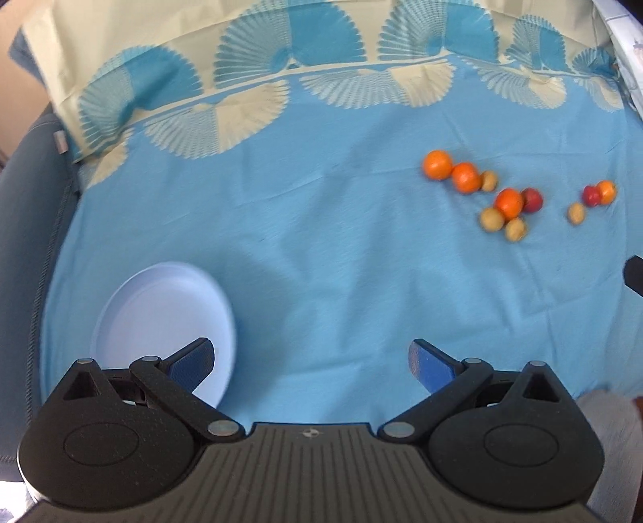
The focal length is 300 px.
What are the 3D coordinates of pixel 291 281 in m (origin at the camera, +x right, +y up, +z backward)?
(-0.022, -0.013, -0.297)

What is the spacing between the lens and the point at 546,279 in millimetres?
249

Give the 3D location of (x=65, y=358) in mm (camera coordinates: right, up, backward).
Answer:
(-346, -125, -295)

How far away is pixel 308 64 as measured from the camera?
16.98 inches

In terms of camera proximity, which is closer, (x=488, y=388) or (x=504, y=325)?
(x=488, y=388)

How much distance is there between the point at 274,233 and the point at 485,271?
228 millimetres

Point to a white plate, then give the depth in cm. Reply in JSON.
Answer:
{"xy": [160, 298], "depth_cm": 30.4}

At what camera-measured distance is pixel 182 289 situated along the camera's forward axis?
0.303 m

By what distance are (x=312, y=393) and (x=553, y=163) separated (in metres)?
0.437

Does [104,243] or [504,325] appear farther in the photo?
[104,243]

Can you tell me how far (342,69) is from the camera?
16.85 inches

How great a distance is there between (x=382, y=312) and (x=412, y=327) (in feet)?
0.102

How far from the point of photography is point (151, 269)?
0.999 feet

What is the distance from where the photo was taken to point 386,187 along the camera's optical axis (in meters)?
0.327

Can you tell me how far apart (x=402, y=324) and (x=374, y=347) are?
1.31 inches

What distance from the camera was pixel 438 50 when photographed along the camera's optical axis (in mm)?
409

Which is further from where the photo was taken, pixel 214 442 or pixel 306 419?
pixel 306 419

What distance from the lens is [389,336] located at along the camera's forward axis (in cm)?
25.7
